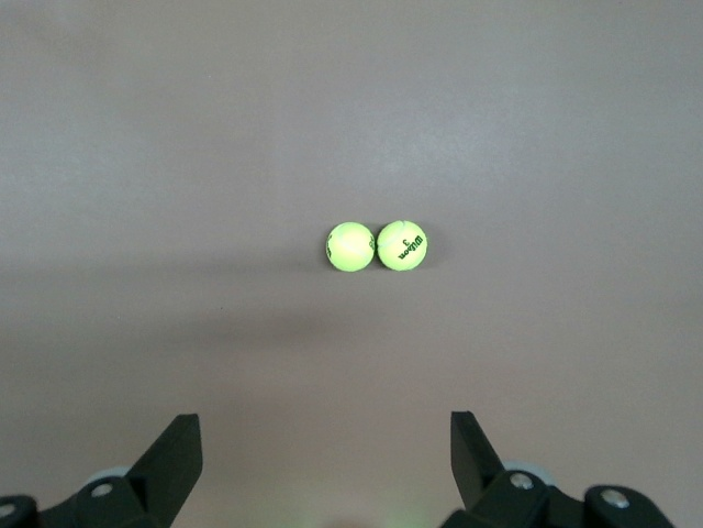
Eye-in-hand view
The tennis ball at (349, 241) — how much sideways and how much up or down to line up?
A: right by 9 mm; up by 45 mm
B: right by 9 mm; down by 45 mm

A

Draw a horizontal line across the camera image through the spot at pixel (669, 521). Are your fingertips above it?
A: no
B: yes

B

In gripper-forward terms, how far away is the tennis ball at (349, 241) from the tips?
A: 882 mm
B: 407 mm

B

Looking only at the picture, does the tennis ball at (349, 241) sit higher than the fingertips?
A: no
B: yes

B

